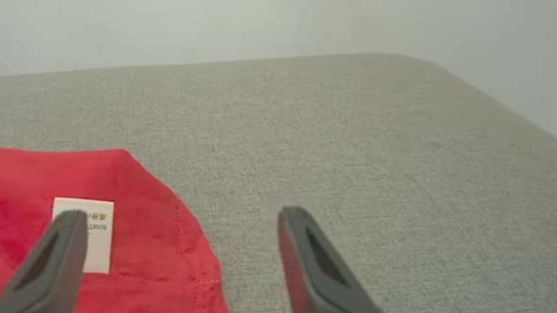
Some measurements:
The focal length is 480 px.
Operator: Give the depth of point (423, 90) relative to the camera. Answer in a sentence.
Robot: The camera is 18.7 inches from point (423, 90).
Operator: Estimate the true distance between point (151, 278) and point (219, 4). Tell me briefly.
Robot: 20.4 inches or so.
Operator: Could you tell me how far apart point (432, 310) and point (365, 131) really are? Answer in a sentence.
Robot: The distance is about 6.6 inches.
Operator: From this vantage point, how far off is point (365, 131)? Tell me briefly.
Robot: Roughly 14.7 inches.
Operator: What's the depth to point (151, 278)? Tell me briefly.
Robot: 8.2 inches, roughly.
